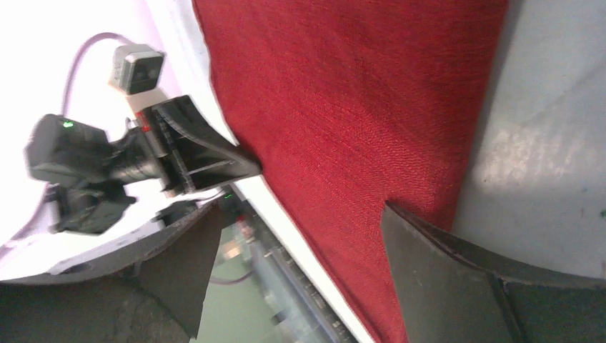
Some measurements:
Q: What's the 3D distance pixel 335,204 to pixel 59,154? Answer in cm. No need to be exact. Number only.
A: 28
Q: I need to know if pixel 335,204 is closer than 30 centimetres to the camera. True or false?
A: True.
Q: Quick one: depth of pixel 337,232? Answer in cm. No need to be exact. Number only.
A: 21
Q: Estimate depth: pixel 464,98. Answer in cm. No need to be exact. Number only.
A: 9
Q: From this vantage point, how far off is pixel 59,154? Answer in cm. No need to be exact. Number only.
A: 29
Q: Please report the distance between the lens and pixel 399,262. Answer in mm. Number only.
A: 124
